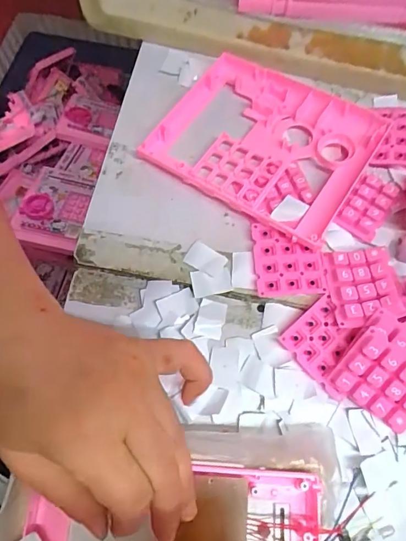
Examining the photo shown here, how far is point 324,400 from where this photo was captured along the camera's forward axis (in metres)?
0.294

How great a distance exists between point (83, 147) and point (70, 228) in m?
0.229

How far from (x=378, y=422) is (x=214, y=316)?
13.4 centimetres

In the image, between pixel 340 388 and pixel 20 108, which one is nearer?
pixel 340 388

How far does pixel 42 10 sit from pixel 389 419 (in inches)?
44.63

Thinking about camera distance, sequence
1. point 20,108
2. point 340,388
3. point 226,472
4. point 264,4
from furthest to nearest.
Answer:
1. point 20,108
2. point 264,4
3. point 340,388
4. point 226,472

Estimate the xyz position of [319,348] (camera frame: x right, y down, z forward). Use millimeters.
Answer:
(83, 55, 299)

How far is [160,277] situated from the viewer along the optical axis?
1.045 feet

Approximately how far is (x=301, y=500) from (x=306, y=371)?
0.082 meters

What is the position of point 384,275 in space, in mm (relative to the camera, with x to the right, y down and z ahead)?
(127, 3, 296)

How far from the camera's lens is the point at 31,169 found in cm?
79.1

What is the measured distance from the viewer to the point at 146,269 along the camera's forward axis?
319mm

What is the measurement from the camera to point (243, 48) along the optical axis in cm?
38.0

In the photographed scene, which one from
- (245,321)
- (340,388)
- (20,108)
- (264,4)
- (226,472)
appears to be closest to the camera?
(226,472)

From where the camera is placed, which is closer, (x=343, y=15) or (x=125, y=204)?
(x=125, y=204)

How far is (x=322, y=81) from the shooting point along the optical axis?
38.9cm

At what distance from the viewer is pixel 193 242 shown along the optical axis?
0.327m

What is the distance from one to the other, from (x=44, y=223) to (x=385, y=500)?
0.597 meters

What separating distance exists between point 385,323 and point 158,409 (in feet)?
0.525

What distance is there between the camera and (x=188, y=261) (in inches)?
12.59

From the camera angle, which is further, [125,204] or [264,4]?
[264,4]

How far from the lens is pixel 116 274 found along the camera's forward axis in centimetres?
32.4

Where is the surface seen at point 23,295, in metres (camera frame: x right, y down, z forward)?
(-0.096, 0.013, 0.225)
